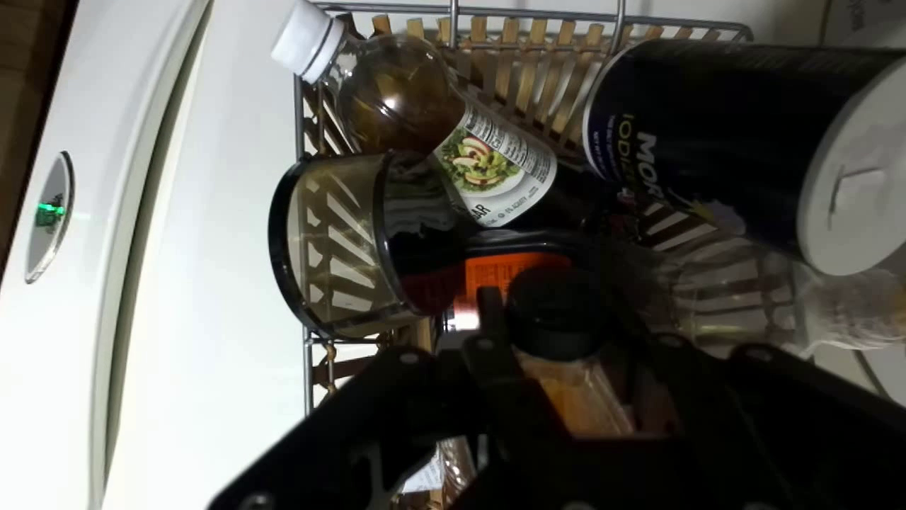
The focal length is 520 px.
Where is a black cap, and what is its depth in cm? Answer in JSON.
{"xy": [555, 312], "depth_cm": 14.8}
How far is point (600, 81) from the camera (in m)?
0.275
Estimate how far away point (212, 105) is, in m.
0.336
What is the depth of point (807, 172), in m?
0.179
